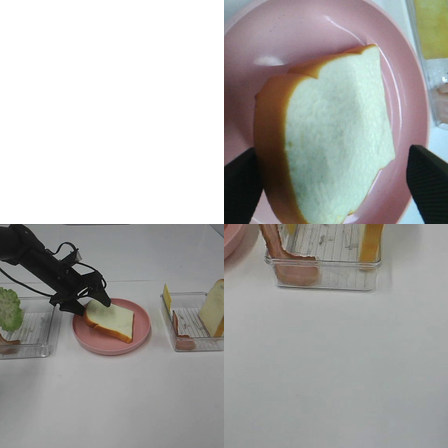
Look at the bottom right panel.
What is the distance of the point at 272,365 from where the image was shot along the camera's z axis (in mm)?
450

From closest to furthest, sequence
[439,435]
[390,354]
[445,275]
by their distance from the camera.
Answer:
1. [439,435]
2. [390,354]
3. [445,275]

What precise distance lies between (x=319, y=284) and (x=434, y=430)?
20.5 cm

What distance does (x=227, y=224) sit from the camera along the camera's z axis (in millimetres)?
584

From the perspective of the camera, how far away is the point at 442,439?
394mm

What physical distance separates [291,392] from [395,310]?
5.77 inches

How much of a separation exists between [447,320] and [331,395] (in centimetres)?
14.9

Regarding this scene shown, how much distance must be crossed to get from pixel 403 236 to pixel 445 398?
0.786ft

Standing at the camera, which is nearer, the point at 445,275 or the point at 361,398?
the point at 361,398

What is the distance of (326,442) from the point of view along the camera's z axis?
39.3 centimetres

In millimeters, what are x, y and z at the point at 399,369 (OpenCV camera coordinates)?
(59, 31, 445)

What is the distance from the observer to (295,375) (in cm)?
44.1

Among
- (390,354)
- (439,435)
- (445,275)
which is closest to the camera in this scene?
(439,435)

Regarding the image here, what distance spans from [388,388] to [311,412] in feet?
0.24

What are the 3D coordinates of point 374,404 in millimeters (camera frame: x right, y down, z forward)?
(34, 60, 418)

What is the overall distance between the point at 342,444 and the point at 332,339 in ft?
0.39

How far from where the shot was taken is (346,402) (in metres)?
0.42

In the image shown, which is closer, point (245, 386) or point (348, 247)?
point (245, 386)

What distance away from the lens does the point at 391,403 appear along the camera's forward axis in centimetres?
41.8

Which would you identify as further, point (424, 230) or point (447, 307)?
point (424, 230)

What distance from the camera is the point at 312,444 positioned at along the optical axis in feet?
1.29

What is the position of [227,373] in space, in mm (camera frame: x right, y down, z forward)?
(-101, 35, 445)

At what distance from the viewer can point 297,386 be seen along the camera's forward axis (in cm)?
43.3
